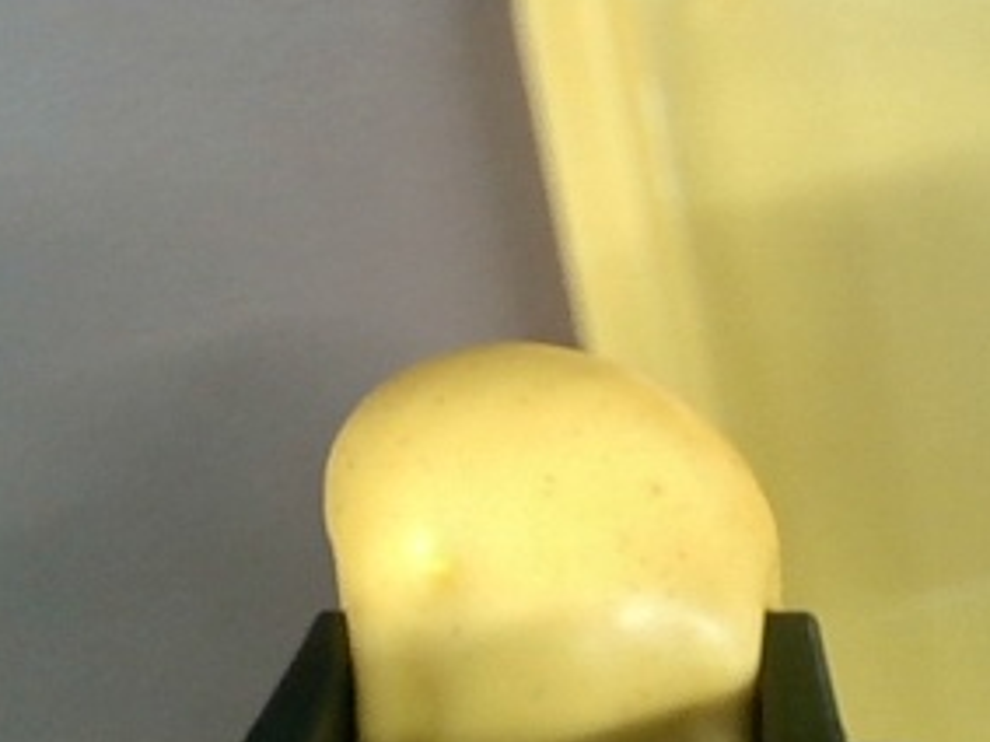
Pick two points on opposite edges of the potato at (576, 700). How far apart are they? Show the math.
Actual size ~ 4.0 cm
Edge pixels: (358, 700), (753, 700)
Apparent size = 753 - 358 = 395 px
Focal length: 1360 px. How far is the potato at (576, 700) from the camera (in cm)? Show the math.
Depth = focal length * actual size / apparent size = 1360 * 4.0 / 395 = 13.8 cm
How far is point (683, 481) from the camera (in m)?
0.14
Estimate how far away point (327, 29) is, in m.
0.27
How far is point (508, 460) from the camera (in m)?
0.14
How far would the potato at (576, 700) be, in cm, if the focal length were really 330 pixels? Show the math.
Depth = focal length * actual size / apparent size = 330 * 4.0 / 395 = 3.3 cm
